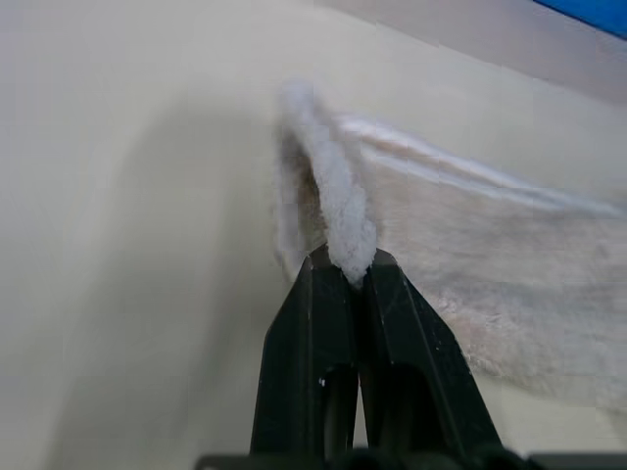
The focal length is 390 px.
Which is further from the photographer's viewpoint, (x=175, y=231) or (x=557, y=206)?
(x=557, y=206)

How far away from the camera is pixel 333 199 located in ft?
0.273

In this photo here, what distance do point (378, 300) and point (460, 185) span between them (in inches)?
4.40

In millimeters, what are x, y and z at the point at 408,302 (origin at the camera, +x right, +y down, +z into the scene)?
(17, 12, 69)

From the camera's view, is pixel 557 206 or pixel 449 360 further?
pixel 557 206

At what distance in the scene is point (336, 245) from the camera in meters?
0.078

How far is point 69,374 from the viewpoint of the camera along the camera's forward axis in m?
0.097

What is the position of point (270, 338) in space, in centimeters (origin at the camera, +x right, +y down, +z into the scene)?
(-0.7, 1.7, 6.6)

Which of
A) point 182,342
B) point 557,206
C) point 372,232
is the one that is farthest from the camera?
point 557,206

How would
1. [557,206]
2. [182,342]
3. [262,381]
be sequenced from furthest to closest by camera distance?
1. [557,206]
2. [182,342]
3. [262,381]

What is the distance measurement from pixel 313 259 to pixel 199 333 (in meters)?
0.051

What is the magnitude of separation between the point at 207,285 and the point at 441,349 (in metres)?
0.076

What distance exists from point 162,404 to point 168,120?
0.356ft

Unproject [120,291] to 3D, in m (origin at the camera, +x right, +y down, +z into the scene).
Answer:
(-0.056, 0.016, 0.111)

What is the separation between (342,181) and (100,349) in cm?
7.8

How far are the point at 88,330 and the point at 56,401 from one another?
0.73 inches

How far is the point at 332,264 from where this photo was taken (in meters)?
0.076

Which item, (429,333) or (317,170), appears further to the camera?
(317,170)

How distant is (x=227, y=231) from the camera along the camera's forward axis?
0.128 m

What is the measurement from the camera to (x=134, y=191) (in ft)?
0.434

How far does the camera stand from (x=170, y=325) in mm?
109

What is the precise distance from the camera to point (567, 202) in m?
0.184

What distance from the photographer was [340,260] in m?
0.076
